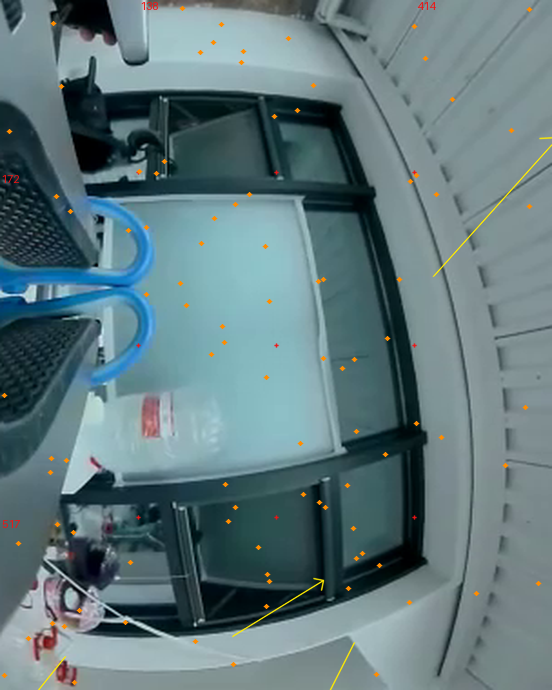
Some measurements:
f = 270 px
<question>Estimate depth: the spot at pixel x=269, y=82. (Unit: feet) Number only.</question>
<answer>5.0</answer>
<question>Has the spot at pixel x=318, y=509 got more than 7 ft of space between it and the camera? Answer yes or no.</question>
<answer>no</answer>
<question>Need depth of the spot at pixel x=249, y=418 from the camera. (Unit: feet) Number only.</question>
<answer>4.9</answer>
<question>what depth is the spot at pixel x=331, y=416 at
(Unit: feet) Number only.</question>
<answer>5.3</answer>
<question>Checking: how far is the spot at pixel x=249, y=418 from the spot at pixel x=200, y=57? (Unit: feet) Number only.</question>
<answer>7.9</answer>
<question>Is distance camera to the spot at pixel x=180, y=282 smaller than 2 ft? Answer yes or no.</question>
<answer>no</answer>
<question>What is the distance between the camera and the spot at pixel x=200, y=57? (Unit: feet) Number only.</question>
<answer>4.0</answer>
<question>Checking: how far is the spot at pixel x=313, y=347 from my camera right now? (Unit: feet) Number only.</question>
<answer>5.3</answer>
